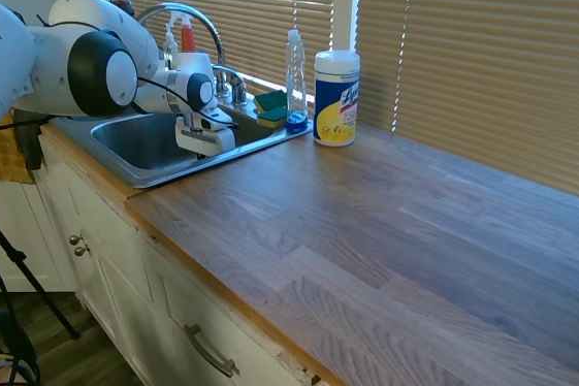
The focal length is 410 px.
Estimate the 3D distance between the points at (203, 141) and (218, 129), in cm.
8.0
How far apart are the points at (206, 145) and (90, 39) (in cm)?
54.5
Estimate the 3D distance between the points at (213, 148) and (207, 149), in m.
0.023
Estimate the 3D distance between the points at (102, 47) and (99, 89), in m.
0.049
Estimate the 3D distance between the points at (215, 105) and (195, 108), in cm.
11.1
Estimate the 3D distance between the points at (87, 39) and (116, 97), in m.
0.071
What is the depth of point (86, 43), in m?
0.483
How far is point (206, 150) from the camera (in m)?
1.039
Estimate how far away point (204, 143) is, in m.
1.035
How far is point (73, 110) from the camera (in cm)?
51.7
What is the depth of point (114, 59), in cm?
49.7
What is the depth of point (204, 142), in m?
1.033
